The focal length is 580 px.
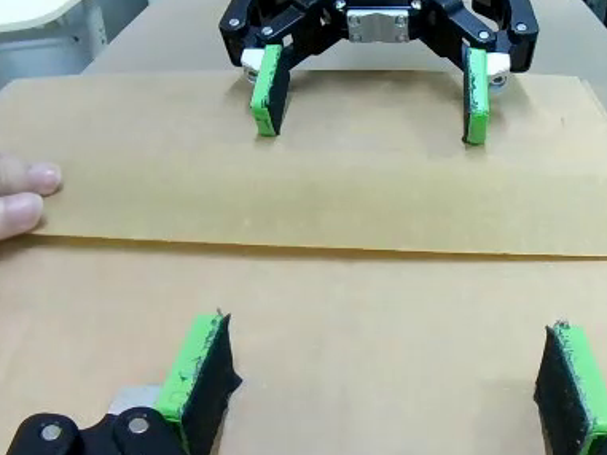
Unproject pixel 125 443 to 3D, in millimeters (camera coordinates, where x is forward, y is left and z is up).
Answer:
(94, 32, -38)

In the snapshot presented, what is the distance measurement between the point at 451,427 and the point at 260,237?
9.7 centimetres

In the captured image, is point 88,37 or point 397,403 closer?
point 397,403

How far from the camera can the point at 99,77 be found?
32.0 centimetres

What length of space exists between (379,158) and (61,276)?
13.3cm

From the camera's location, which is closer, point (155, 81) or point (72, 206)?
point (72, 206)

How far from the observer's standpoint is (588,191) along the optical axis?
0.207 m

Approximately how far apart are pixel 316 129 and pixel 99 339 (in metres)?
0.137

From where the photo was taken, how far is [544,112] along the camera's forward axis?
25.6 cm

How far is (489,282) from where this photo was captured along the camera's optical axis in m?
0.177

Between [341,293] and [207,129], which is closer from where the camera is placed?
[341,293]

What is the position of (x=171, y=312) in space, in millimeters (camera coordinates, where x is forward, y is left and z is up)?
(170, 40, -26)

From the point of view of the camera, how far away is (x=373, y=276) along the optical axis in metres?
0.184

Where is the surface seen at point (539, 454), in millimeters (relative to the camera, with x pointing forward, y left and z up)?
(123, -55, -55)

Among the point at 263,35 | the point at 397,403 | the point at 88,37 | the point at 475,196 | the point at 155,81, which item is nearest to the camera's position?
the point at 397,403

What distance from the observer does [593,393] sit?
101mm

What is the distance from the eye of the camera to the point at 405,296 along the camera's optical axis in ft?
0.575

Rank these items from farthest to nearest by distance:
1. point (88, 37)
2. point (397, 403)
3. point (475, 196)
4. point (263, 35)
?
point (88, 37) > point (263, 35) > point (475, 196) > point (397, 403)

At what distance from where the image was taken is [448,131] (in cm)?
24.7

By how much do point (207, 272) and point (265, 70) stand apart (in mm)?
104

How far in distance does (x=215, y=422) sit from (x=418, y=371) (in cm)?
5.4

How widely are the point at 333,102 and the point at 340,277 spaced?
11.8 centimetres

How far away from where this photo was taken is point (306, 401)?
0.467 ft
